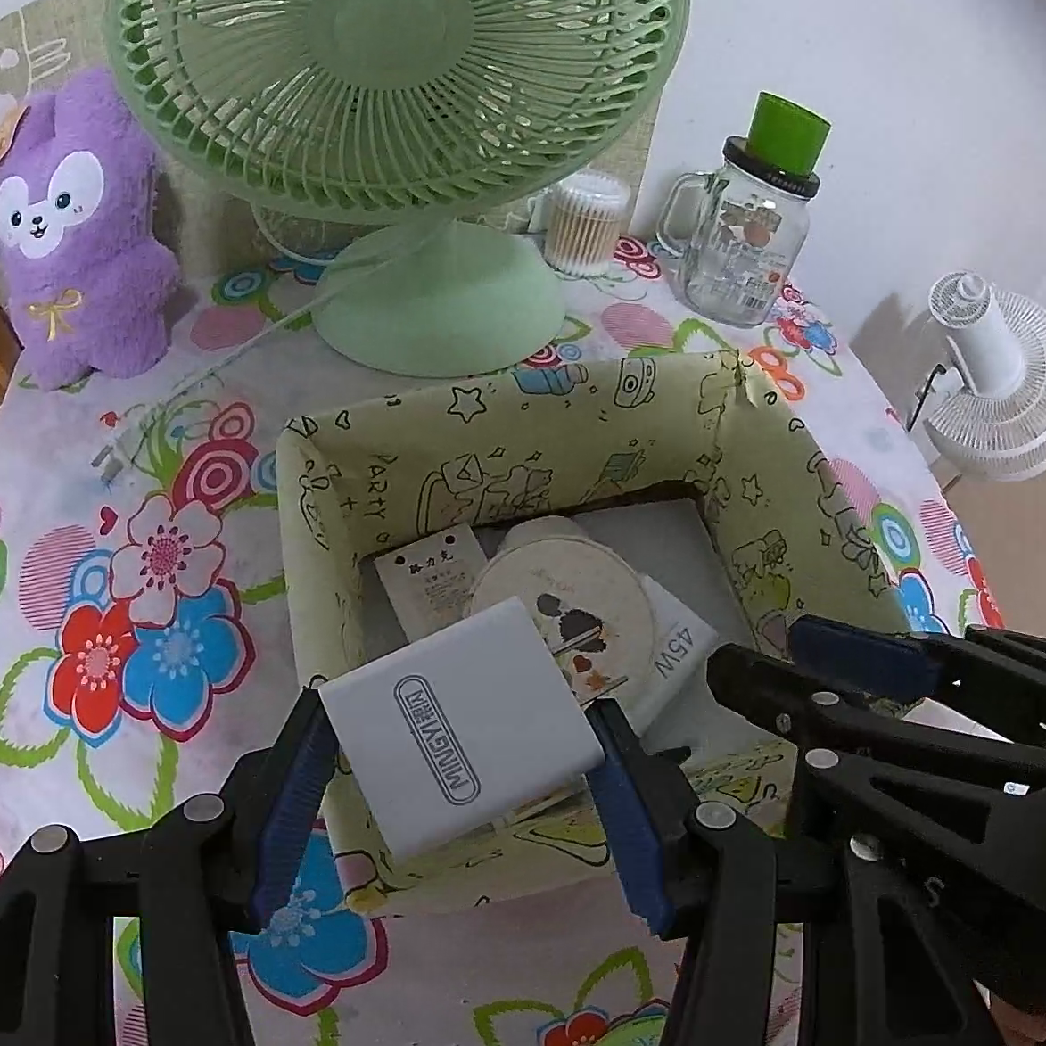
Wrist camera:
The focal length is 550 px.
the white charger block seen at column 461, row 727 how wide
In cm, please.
4.4 cm
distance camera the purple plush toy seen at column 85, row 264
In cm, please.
24.1 cm
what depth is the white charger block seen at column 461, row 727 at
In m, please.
0.100 m
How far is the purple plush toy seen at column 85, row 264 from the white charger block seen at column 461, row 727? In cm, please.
34.2 cm
